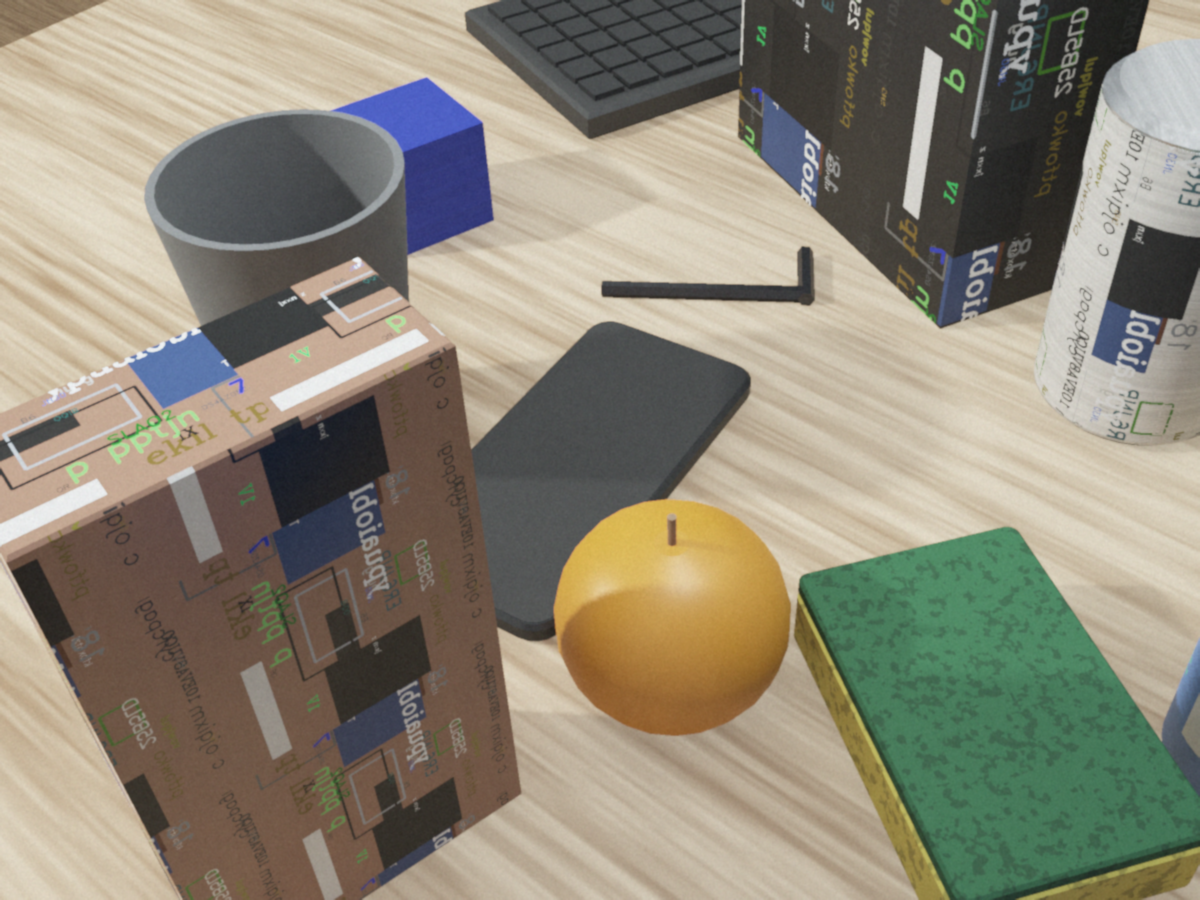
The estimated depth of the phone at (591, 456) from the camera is 46 centimetres.
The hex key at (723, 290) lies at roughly 53 centimetres from the camera.
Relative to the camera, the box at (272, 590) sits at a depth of 27 centimetres.
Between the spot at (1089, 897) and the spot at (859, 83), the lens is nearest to the spot at (1089, 897).
